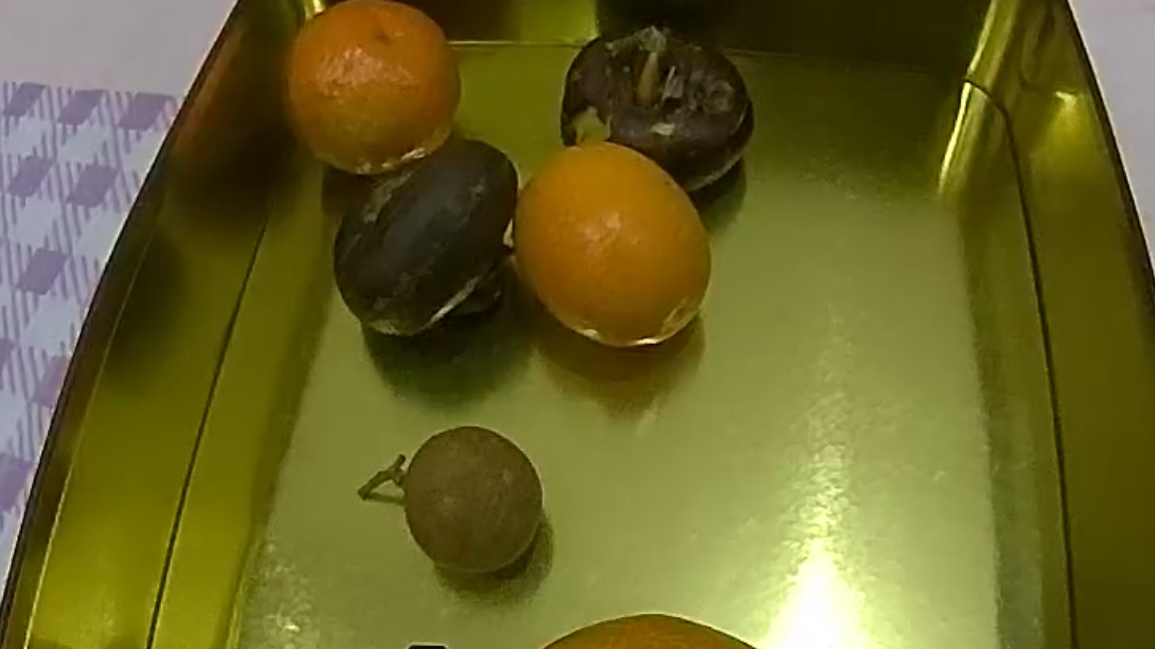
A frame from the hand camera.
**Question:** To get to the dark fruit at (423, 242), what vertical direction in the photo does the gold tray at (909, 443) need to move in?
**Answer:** up

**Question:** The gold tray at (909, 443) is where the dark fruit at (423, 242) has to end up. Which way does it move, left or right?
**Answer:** right

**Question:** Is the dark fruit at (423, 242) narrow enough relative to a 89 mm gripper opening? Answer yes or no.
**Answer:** Yes.

